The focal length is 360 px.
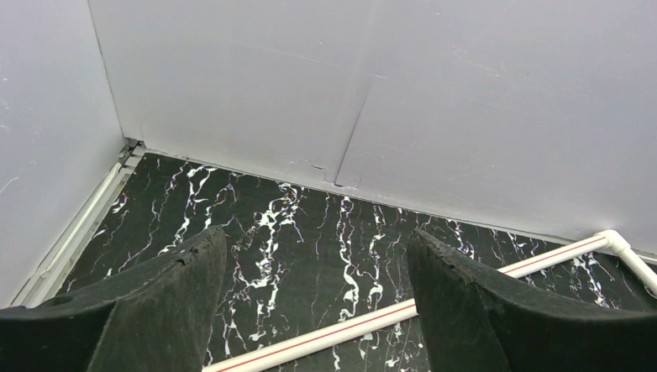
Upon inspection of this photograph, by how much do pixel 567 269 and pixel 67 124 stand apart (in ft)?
2.87

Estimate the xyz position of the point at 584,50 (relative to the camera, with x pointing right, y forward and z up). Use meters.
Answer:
(0.344, 0.492, 0.182)

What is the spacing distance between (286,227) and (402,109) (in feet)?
0.88

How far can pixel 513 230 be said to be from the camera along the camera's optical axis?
724 mm

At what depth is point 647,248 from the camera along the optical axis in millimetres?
763

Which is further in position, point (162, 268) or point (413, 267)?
point (413, 267)

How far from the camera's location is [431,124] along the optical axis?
58.9 cm

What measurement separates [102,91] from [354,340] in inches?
21.26

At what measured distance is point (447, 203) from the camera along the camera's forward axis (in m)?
0.71

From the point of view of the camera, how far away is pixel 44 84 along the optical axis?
1.439 feet

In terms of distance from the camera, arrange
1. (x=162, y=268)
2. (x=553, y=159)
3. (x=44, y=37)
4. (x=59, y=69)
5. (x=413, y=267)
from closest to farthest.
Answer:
1. (x=162, y=268)
2. (x=413, y=267)
3. (x=44, y=37)
4. (x=59, y=69)
5. (x=553, y=159)

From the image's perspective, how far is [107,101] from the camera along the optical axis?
1.917ft

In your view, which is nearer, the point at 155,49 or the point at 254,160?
the point at 155,49

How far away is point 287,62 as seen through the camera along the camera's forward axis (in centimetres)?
53.1

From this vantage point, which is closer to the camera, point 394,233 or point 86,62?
point 86,62

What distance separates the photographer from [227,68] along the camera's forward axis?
21.38 inches

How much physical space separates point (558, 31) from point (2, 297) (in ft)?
2.61

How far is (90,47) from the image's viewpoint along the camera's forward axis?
0.51 meters

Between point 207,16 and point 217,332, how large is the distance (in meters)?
0.42

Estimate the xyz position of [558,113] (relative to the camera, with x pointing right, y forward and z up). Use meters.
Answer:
(0.352, 0.560, 0.111)

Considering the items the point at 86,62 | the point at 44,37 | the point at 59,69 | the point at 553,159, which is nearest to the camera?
the point at 44,37

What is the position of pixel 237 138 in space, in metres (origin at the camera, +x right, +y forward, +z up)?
(-0.160, 0.635, 0.084)

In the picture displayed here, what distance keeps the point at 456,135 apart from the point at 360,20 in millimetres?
245
